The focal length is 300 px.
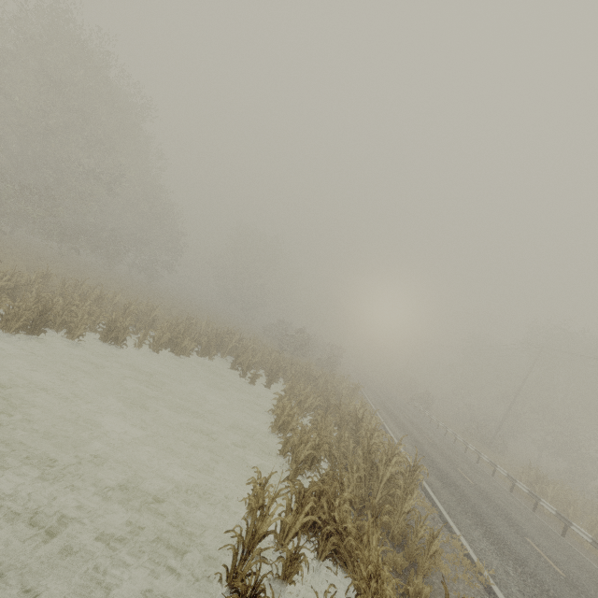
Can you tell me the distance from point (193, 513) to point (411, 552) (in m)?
5.33

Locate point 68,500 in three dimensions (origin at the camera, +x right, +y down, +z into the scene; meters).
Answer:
(-4.49, 3.92, 5.83)

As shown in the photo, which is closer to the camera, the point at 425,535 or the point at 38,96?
the point at 425,535

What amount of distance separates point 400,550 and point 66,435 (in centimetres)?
889

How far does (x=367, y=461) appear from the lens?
32.6 feet

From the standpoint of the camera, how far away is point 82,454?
281 inches

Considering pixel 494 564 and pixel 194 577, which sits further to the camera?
pixel 494 564

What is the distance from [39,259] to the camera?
22219 millimetres

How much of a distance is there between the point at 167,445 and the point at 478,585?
9059 mm

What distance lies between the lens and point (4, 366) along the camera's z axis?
912 cm

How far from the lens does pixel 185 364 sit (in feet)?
54.8

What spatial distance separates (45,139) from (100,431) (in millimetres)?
22343

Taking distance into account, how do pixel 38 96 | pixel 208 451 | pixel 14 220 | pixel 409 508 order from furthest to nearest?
1. pixel 14 220
2. pixel 38 96
3. pixel 208 451
4. pixel 409 508

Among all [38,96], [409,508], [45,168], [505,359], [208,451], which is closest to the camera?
[409,508]

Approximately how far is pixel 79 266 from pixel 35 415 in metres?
26.7

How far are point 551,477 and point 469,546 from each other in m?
29.8

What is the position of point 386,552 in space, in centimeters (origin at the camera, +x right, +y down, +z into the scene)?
(212, 616, 726)

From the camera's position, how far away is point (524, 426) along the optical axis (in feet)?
110

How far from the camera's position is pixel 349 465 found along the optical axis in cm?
920

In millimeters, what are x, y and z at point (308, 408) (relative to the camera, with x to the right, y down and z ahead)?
(554, 6196, 16875)

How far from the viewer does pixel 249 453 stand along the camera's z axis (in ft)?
34.9

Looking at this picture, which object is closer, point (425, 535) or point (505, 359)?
point (425, 535)

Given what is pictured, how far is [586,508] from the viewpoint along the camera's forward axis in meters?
19.1
